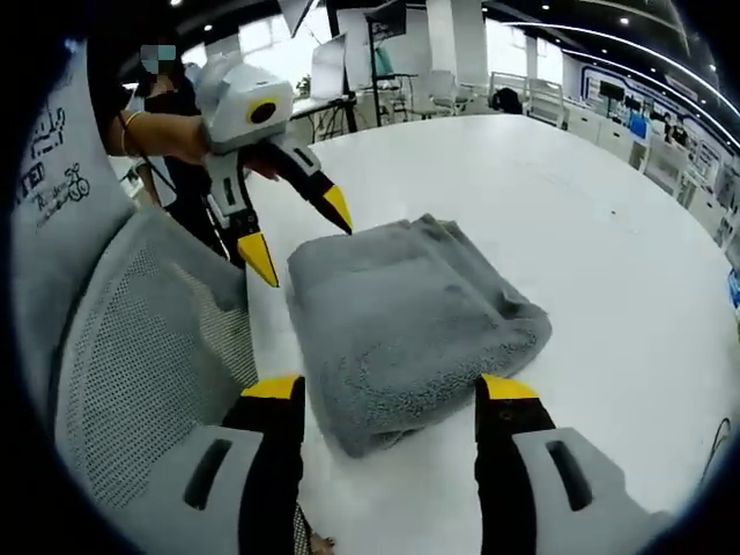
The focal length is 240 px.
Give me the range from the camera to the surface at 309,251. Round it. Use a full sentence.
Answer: The photo places the surface at 309,251 at a depth of 9 in.
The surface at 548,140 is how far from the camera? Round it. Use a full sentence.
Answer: The camera sees the surface at 548,140 at a depth of 23 in.
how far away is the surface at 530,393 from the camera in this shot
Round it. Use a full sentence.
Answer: Seen from the camera, the surface at 530,393 lies at a depth of 3 in.
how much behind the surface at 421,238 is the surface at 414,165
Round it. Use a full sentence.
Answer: Along the optical axis, the surface at 414,165 lies beyond the surface at 421,238 by 8 in.
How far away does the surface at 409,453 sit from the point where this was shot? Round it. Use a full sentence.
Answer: The surface at 409,453 sits 5 in from the camera.
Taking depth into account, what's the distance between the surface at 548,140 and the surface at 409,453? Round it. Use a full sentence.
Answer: The surface at 548,140 and the surface at 409,453 are 35 in apart.
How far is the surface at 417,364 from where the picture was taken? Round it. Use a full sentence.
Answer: Measured from the camera, the surface at 417,364 is 5 in away.
